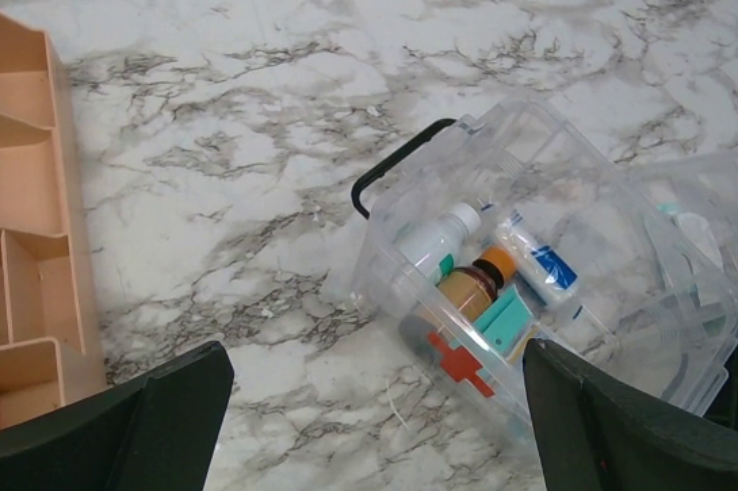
[request] Is the black handle @ (398, 156) less than 30 cm from where the fingers end?
(a) No
(b) Yes
[reply] b
[request] Is the orange cap @ (494, 254) less than 10 cm from where the fingers end?
(a) No
(b) Yes
[reply] a
[request] Is the white bottle @ (431, 245) less than 60 cm from where the fingers end?
(a) No
(b) Yes
[reply] b
